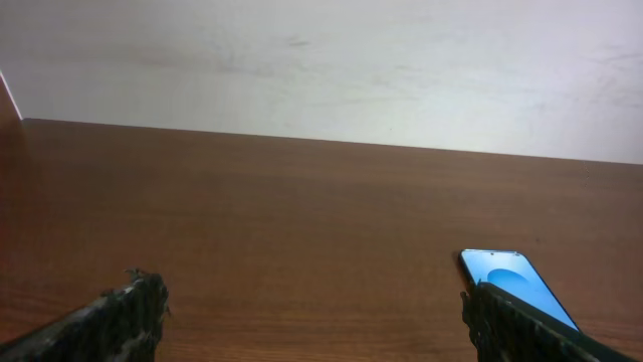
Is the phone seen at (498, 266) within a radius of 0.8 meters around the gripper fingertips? Yep
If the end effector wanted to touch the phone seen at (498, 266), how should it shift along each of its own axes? Right by 0.191 meters / down by 0.164 meters / forward by 0.203 meters
